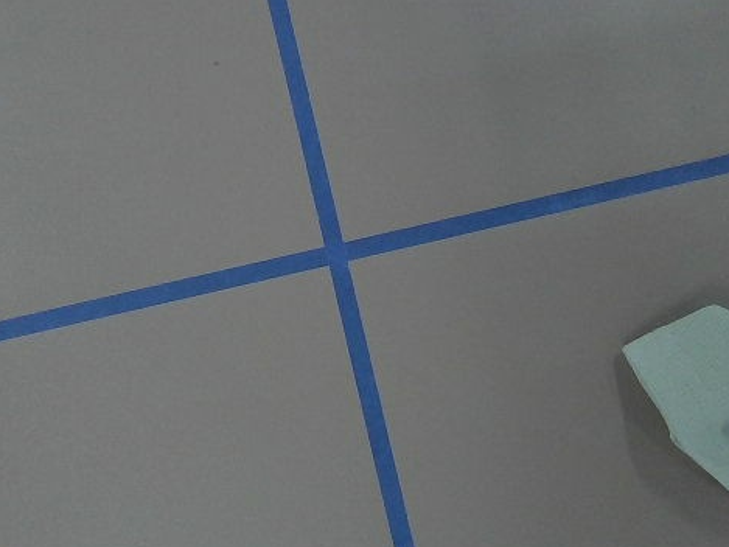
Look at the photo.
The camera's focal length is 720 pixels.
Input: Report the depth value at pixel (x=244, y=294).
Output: 14.6 inches
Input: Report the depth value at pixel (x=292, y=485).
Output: 14.4 inches
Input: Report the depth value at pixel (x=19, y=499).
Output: 14.1 inches
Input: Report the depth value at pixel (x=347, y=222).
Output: 14.8 inches
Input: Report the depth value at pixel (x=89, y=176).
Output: 14.6 inches
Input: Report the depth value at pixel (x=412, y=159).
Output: 14.9 inches
